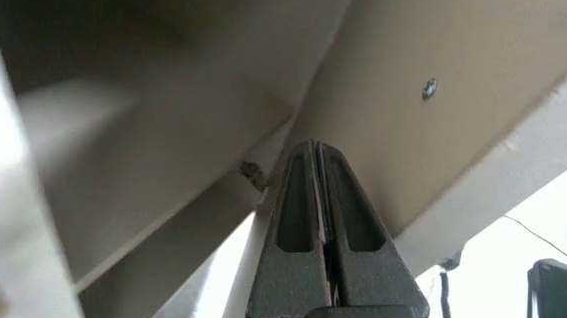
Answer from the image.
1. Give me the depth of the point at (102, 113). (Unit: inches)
Estimated at 15.6 inches.
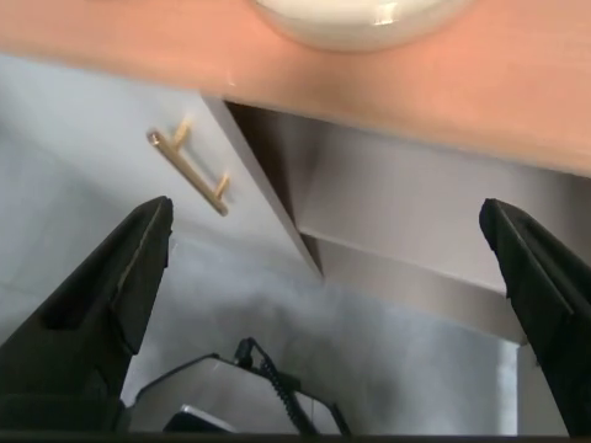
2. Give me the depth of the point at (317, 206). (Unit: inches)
Estimated at 24.3 inches.
